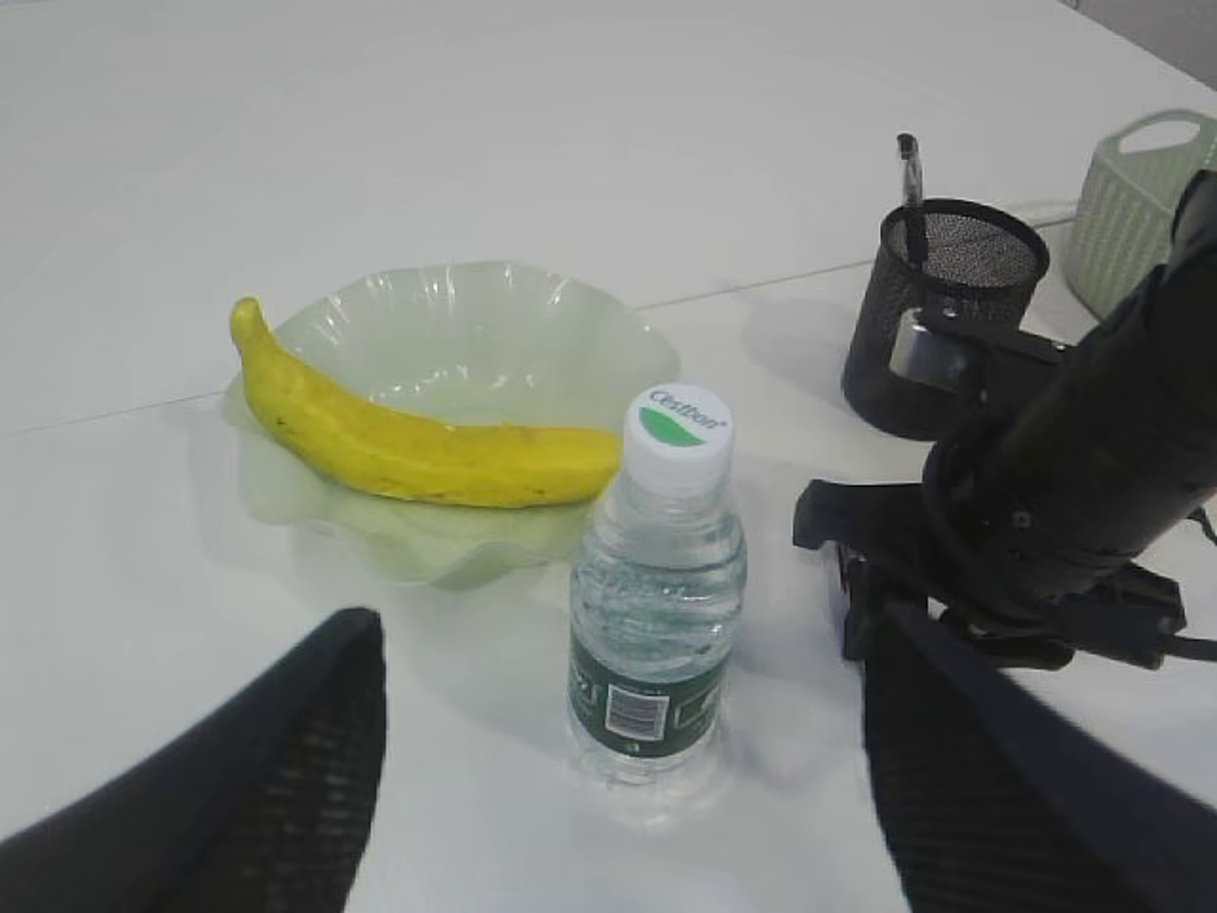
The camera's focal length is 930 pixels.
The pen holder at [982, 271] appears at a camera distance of 516 mm.
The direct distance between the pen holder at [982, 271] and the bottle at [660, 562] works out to 320 mm.
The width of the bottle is 55 mm.
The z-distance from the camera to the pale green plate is 531 mm.
